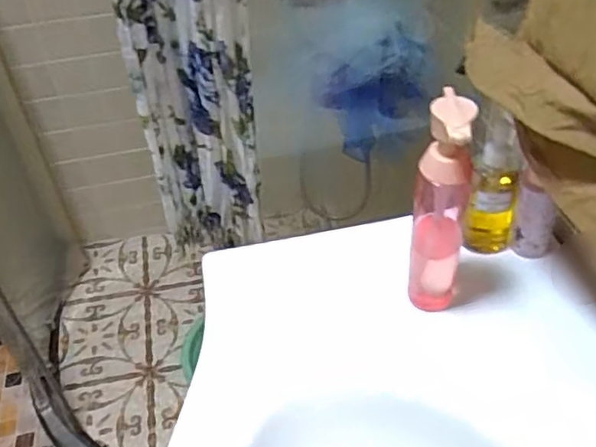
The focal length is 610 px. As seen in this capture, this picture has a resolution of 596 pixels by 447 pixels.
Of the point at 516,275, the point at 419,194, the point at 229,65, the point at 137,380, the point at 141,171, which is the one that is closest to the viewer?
the point at 419,194

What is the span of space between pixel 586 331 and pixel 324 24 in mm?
466

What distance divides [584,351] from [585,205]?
0.19 meters

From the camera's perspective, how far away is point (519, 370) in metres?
0.63

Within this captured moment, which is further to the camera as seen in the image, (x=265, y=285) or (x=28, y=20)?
(x=28, y=20)

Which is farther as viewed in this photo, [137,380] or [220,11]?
[137,380]

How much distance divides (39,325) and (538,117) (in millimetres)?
1662

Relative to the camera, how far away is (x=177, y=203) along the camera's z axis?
0.73 metres

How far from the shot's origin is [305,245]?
74.4 centimetres

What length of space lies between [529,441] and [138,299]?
5.071 feet

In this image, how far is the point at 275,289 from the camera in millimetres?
702

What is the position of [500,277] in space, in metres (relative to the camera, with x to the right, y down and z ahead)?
(0.238, 0.063, 0.714)

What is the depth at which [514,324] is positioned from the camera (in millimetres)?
655

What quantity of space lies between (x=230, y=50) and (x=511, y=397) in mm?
456

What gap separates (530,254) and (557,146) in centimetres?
23.1

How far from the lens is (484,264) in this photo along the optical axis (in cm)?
72.7

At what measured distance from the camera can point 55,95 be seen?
1803 millimetres

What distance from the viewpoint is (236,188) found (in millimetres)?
753

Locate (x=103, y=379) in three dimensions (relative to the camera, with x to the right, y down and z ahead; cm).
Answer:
(-53.4, 42.8, 168.3)

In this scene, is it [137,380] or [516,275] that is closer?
[516,275]

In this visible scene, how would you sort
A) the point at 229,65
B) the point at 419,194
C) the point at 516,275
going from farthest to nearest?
the point at 516,275 > the point at 229,65 > the point at 419,194

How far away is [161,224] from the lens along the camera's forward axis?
2184mm

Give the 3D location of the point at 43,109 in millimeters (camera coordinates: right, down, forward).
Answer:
(-756, -339, 1820)
